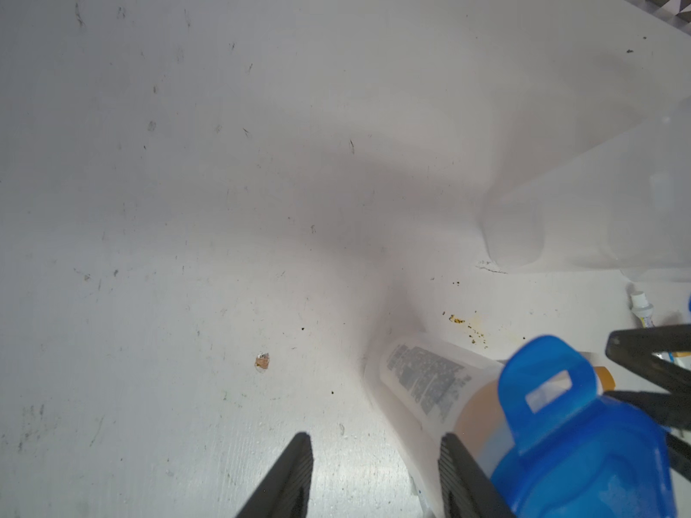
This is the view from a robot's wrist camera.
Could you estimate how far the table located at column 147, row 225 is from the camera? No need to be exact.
0.20 m
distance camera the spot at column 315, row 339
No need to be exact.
0.22 m
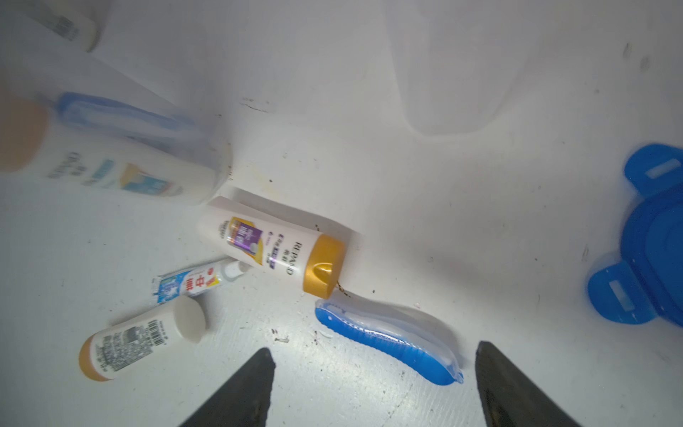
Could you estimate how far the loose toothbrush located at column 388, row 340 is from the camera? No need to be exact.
0.16 m
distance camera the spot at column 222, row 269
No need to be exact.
0.20 m
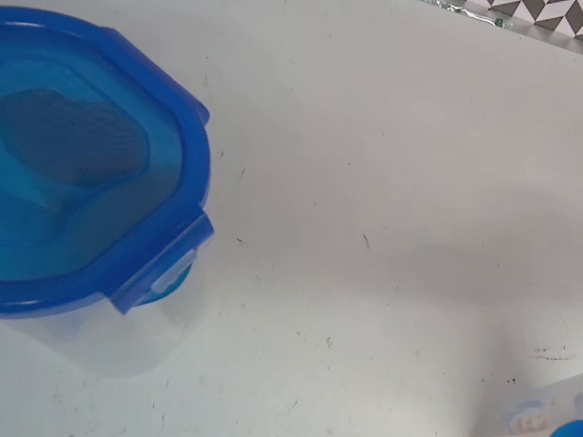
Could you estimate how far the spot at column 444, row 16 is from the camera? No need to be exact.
0.42 m
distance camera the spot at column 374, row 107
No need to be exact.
0.37 m
